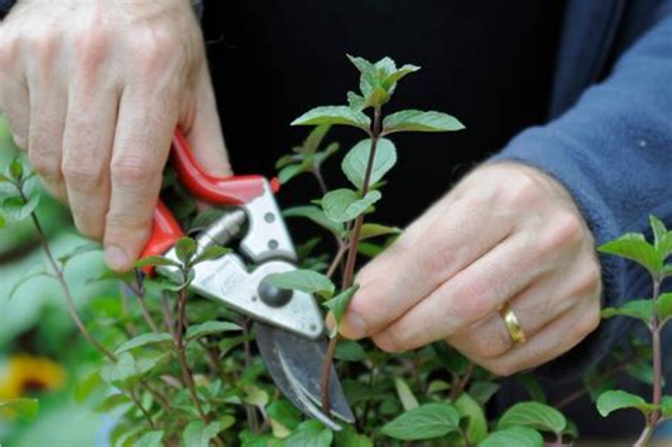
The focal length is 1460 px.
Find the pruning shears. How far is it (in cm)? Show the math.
Location: (247, 274)
Edge pixels: (173, 135), (338, 427)
Size in the image = √((338 − 173)² + (427 − 135)²) = 335 px
True size ≈ 15.2 cm
Distance from the camera = focal length × true size / size in the image = 1460 × 15.2 / 335 = 66.2 cm
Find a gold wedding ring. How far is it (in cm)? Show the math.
Location: (512, 325)
Edge pixels: (504, 304), (521, 344)
Size in the image = √((521 − 504)² + (344 − 304)²) = 43 px
True size ≈ 1.9 cm
Distance from the camera = focal length × true size / size in the image = 1460 × 1.9 / 43 = 64.5 cm
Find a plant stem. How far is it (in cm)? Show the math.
Location: (350, 260)
Edge pixels: (322, 407), (379, 107)
Size in the image = √((379 − 322)² + (407 − 107)²) = 305 px
True size ≈ 12.4 cm
Distance from the camera = focal length × true size / size in the image = 1460 × 12.4 / 305 = 59.4 cm
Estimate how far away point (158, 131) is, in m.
0.650
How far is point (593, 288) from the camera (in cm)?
65.5
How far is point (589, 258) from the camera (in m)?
0.655
